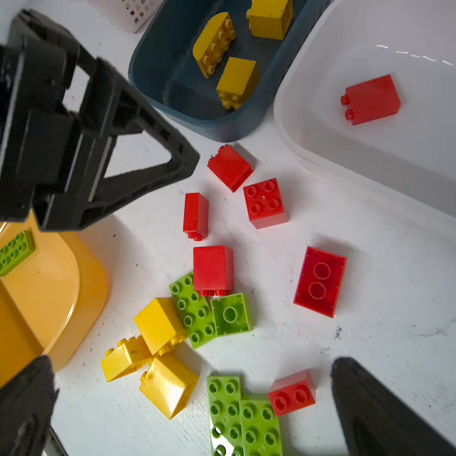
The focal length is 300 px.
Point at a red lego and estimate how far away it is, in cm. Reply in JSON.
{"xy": [372, 101], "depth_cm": 28.2}
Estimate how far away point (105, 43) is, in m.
0.464
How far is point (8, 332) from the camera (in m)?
0.371
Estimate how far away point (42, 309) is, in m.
0.380
